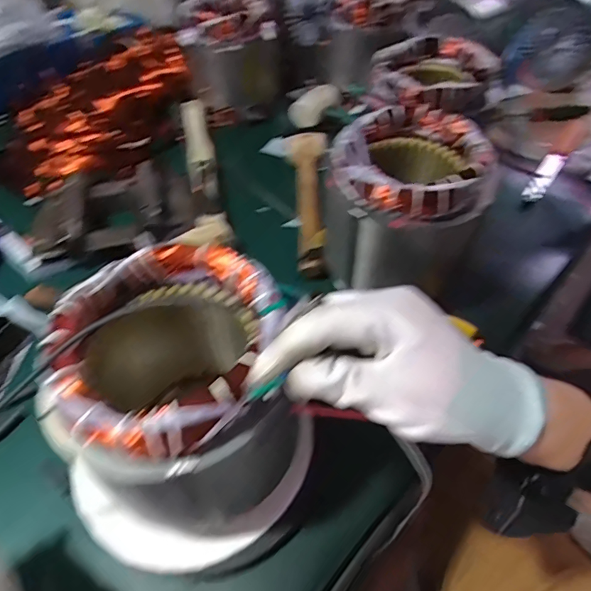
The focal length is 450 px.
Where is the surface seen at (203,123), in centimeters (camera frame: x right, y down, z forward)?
(-15.3, -28.6, 74.7)

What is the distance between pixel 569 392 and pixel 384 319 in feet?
0.48

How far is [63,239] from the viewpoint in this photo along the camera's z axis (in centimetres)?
51.3

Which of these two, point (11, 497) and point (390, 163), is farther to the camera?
point (390, 163)

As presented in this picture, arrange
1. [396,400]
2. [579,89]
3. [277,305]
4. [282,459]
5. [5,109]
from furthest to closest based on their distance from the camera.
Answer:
1. [579,89]
2. [5,109]
3. [282,459]
4. [277,305]
5. [396,400]

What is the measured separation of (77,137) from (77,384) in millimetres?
631

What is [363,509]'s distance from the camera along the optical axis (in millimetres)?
360

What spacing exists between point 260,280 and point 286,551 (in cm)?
21.7

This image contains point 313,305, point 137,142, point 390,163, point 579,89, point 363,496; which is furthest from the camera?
point 579,89

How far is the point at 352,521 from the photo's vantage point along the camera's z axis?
0.36m

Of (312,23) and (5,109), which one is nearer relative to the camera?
(5,109)

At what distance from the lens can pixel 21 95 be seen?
0.77 m

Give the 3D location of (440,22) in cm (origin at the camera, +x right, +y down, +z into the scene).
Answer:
(26.4, -50.0, 82.1)

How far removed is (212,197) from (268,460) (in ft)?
1.24

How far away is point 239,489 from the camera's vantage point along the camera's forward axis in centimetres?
32.1

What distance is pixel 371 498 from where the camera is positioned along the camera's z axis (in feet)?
1.19

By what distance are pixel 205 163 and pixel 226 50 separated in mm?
198

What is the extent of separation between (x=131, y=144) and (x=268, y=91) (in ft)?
0.91

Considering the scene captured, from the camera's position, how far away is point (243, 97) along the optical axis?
2.536 feet

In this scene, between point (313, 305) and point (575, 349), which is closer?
point (313, 305)

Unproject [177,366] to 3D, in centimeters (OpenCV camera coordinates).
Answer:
(-10.0, 6.0, 38.0)

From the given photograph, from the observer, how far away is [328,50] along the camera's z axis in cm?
79.7

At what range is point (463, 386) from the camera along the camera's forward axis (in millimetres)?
230
